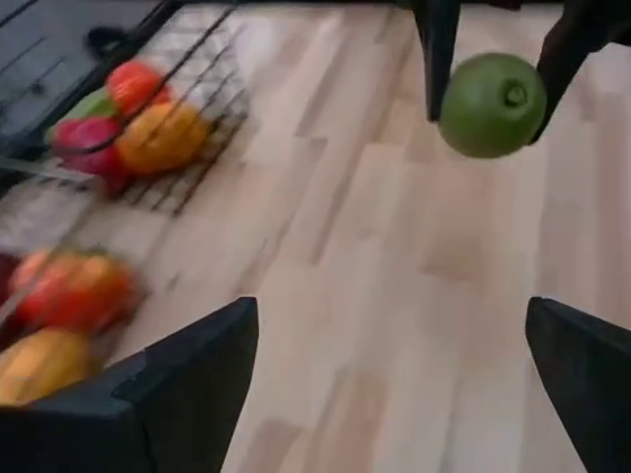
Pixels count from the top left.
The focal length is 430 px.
Query: If the arm must stay on the far side of the tomato at [79, 297] from the round green fruit at [493, 99], which side of the tomato at [79, 297] should it be on, left or right?
Result: left
Query: Which side of the tomato at [79, 297] is the round green fruit at [493, 99] not on, right or left?
Result: left
Query: Is `depth(the tomato at [79, 297]) - depth(the round green fruit at [493, 99])` negative or positive?
Result: positive
